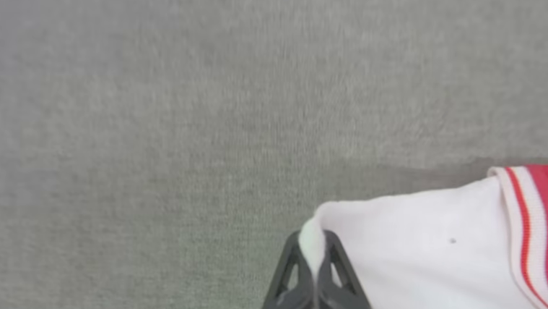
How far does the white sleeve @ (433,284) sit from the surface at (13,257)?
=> roughly 20.4 cm
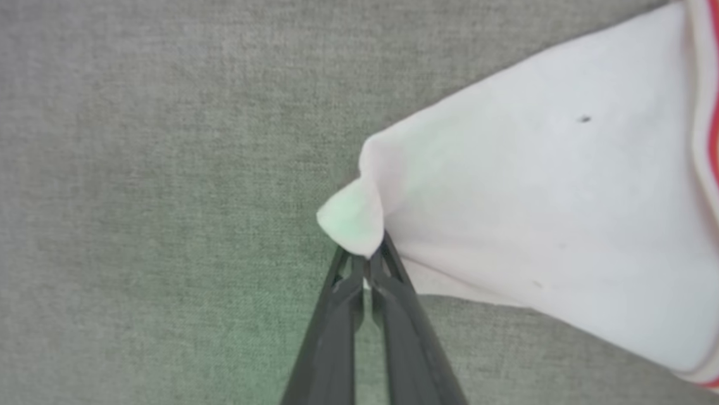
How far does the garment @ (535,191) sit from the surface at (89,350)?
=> roughly 18.4 cm
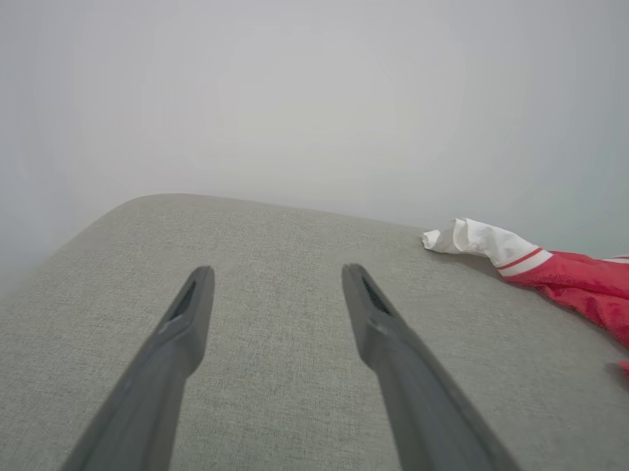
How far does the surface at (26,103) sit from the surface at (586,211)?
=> roughly 104.8 cm
